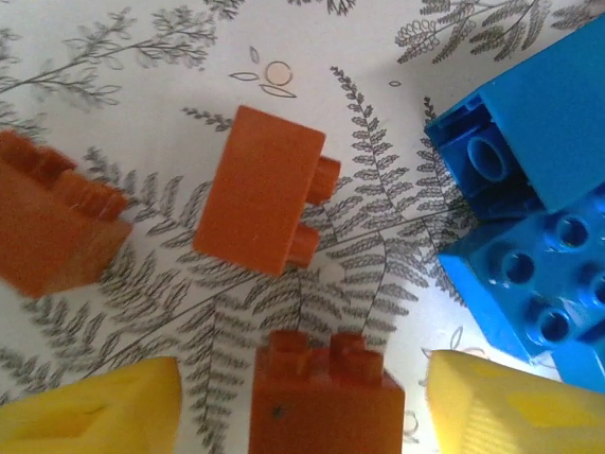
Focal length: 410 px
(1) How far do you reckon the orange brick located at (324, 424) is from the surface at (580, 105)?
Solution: It's about 8.7 cm.
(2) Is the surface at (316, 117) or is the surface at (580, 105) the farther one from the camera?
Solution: That would be the surface at (316, 117).
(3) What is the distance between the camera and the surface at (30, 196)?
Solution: Approximately 8.0 cm.
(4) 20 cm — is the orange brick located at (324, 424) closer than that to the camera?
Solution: Yes.
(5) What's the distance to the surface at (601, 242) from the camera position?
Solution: Its depth is about 10.1 cm.
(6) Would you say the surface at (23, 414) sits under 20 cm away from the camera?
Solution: Yes.
